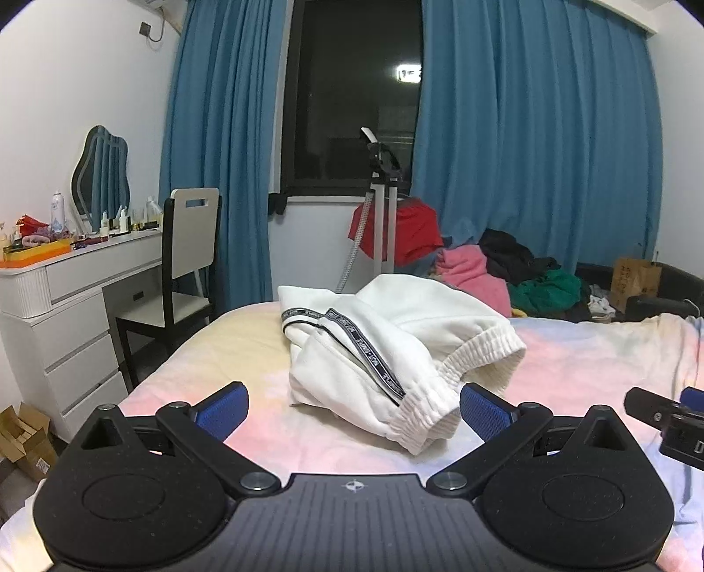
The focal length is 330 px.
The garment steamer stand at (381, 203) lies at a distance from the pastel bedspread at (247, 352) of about 0.82 m.
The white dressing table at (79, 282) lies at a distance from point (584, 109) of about 2.51 m.
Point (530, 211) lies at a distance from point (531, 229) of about 0.10 m.
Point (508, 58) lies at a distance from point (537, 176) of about 0.69 m.
